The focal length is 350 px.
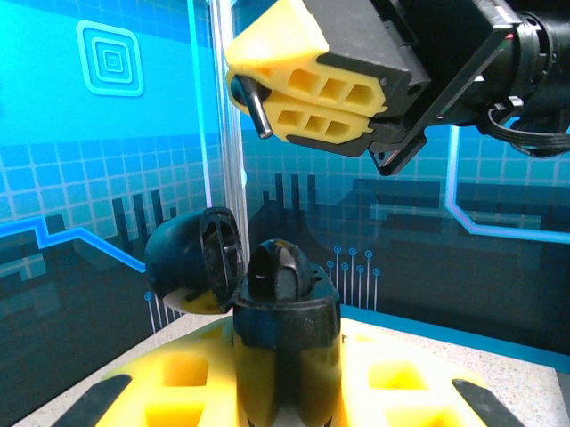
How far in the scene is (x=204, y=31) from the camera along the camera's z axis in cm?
77.7

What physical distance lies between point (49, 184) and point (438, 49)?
58.2 cm

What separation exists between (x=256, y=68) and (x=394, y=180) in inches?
24.09

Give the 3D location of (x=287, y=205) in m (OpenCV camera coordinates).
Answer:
(0.005, -0.017, 0.841)

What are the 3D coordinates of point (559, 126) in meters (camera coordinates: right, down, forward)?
(0.160, -0.050, 0.200)

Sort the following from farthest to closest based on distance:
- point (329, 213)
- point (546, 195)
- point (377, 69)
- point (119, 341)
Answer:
point (329, 213)
point (119, 341)
point (546, 195)
point (377, 69)

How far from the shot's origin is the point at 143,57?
65.4cm

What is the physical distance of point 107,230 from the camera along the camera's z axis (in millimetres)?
621

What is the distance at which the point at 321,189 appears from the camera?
0.785 metres

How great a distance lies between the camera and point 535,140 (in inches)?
6.45

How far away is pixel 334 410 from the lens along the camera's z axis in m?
0.068

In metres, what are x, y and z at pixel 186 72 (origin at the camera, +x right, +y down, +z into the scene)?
(-0.212, -0.303, 0.744)

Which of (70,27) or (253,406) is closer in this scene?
(253,406)

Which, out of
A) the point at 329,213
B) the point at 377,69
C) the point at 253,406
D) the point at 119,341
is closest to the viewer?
the point at 253,406

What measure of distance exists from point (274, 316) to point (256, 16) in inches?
32.94

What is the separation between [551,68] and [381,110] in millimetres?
99

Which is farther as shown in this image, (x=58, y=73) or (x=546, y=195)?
(x=546, y=195)

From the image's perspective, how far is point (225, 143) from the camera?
0.852 m

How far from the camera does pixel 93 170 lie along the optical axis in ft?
1.937

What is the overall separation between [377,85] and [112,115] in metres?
0.602

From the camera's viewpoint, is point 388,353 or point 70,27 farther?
point 70,27

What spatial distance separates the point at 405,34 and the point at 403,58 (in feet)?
0.071

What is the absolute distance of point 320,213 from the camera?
0.800 meters
